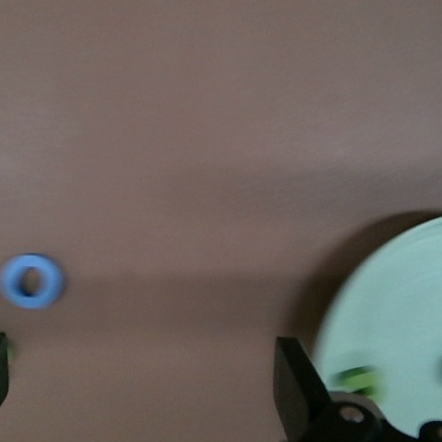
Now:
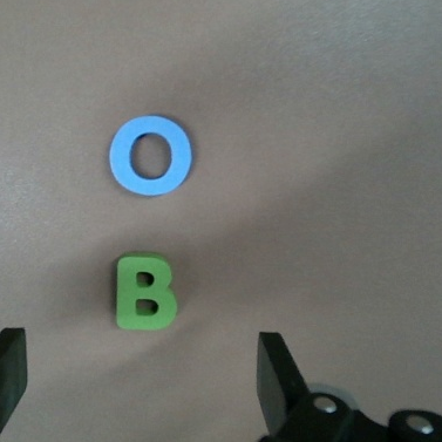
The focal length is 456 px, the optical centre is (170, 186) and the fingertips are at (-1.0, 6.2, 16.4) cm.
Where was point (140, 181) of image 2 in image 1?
[19, 297]
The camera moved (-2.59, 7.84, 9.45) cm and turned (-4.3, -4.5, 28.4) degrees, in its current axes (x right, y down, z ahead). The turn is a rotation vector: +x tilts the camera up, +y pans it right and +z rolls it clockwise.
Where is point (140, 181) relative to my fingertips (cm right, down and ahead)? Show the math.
Same point in image 1: (19, 297)
Lens distortion: small
Without the rotation = (19, 297) rotated by (4.3, 4.5, -28.4) degrees = (119, 308)
Parallax in y = 308 - 181 = 127 px
Pixels from centre = 308 - 186 = 122 px
Depth = (focal length * move down - pixels from centre * move ahead) / parallax = (456 * 7.84 - 122 * 9.45) / 127 = (3575.04 - 1152.9) / 127 = 2422.14 / 127 = 19.1 cm
Right of the camera = (x - centre x) * depth / focal length = (140 - 170) * 19.1 / 456 = -1.3 cm
Down from the camera = (y - centre y) * depth / focal length = (181 - 186) * 19.1 / 456 = -0.2 cm
From the fingertips = (right, down, depth) - fingertips = (-1.3, -0.2, 19.1) - (-1.0, 6.2, 16.4) = (-0.3, -6.4, 2.7) cm
Between the fingers? no
